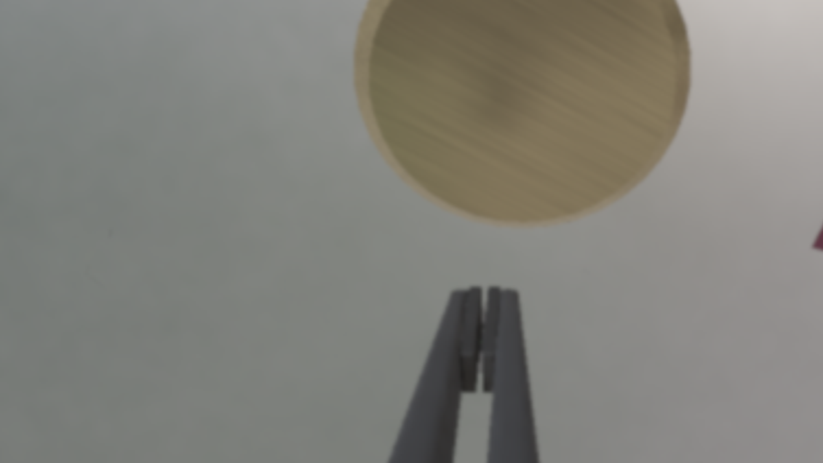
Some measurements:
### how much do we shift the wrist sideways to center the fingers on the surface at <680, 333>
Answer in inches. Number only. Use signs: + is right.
2.8

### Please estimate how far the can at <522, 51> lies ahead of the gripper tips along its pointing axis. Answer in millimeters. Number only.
43

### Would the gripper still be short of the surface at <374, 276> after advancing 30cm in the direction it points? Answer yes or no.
No.

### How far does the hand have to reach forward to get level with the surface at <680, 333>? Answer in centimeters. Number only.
16.1

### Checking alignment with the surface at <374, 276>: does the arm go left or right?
left

